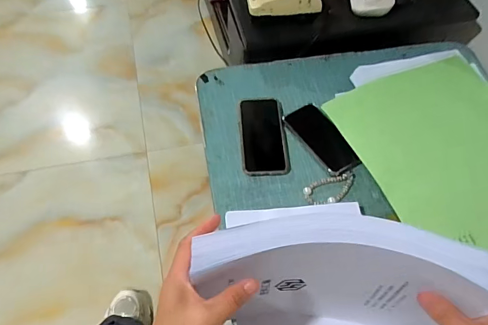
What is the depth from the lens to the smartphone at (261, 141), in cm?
68.6
